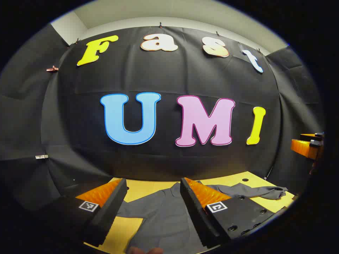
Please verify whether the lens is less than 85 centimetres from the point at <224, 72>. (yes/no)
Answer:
Yes
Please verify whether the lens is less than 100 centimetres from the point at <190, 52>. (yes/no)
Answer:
Yes
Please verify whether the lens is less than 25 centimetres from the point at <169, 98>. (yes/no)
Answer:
No
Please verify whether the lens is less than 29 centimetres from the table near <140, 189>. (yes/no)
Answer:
No
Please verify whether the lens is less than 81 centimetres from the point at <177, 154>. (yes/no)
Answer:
Yes
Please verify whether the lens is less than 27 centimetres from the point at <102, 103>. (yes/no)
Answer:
No
